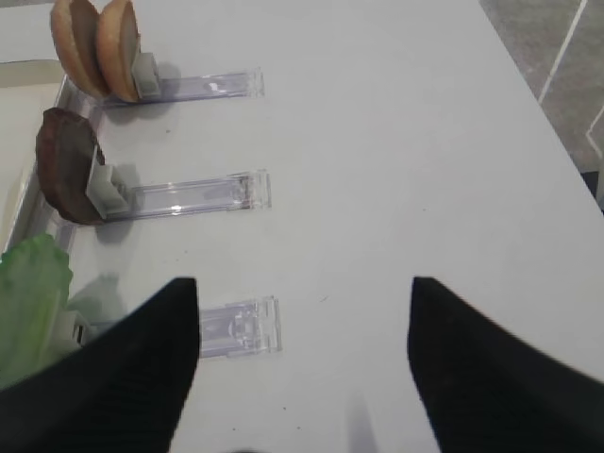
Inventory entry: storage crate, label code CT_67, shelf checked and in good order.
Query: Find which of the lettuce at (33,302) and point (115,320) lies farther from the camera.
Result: Point (115,320)
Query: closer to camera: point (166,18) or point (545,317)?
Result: Point (545,317)
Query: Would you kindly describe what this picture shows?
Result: The picture shows a pale tabletop with clear plastic strips on the left, beside tan and dark brown rounded pieces and a green leafy-looking item, with blurry dark shapes along the bottom edge.
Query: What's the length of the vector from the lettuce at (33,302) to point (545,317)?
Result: 0.336 meters
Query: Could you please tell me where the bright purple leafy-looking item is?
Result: The leafy-looking item is actually green rather than purple, and it is at the left edge of the picture.
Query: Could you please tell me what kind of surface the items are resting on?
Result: They are resting on a smooth, pale tabletop.
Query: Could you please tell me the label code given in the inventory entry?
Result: The label code is CT_67.
